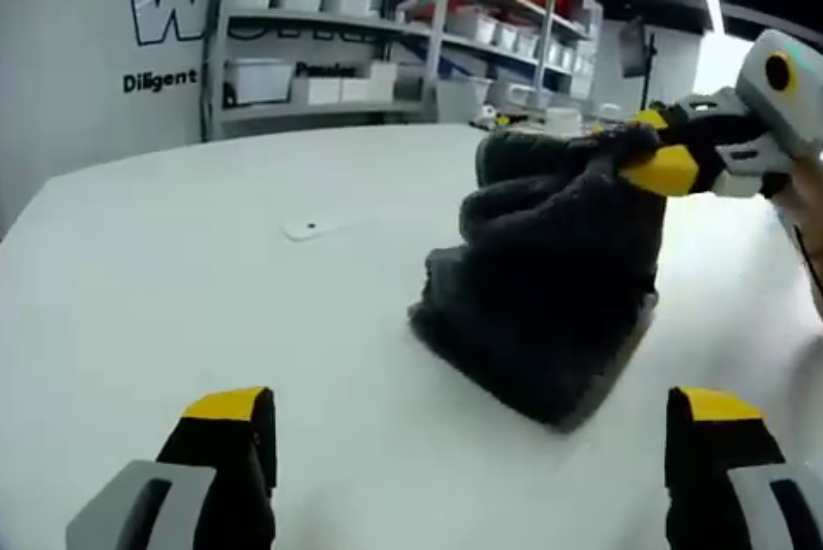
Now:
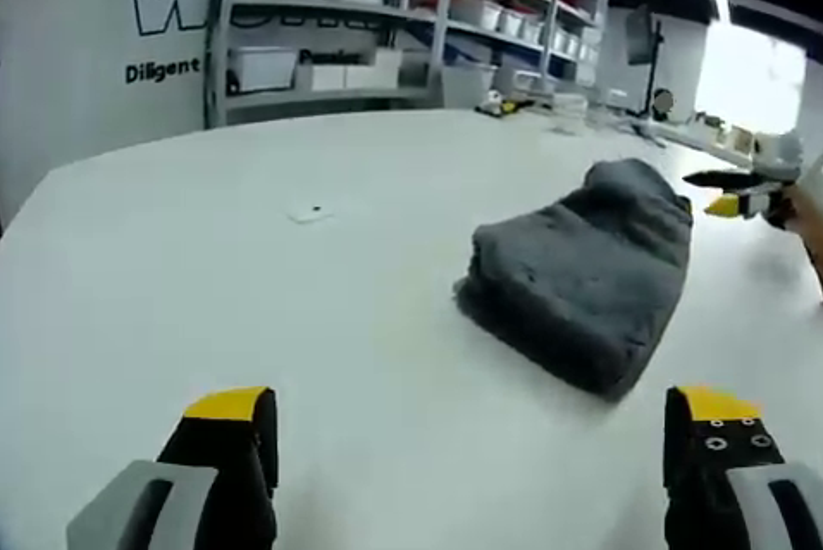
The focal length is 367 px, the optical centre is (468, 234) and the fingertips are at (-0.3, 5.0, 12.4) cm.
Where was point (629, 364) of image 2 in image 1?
[584, 395]
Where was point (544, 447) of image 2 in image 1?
[508, 474]
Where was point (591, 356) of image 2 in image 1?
[545, 387]
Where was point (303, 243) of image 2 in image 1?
[295, 260]
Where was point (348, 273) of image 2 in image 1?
[339, 290]
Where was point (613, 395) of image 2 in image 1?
[568, 426]
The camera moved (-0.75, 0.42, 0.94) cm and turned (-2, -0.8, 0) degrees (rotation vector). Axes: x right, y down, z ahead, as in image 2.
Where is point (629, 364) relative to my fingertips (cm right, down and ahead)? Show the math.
Match in image 1: (584, 395)
Lens distortion: too large to triangulate
Depth: about 18.7 cm
Right of the camera: about 9.2 cm
Down from the camera: about 7.4 cm
From the fingertips = (right, down, depth) - fingertips = (9.2, 7.4, 18.7) - (-0.3, 5.0, 12.4) = (9.5, 2.4, 6.3) cm
Would the fingertips close on that exact spot? no
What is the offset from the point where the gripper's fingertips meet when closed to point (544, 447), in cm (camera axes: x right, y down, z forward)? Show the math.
Match in image 1: (508, 474)
Lens distortion: too large to triangulate
Depth: about 16.1 cm
Right of the camera: about 3.9 cm
Down from the camera: about 10.8 cm
From the fingertips = (right, down, depth) - fingertips = (3.9, 10.8, 16.1) - (-0.3, 5.0, 12.4) = (4.2, 5.8, 3.7) cm
Would the fingertips close on that exact spot? no
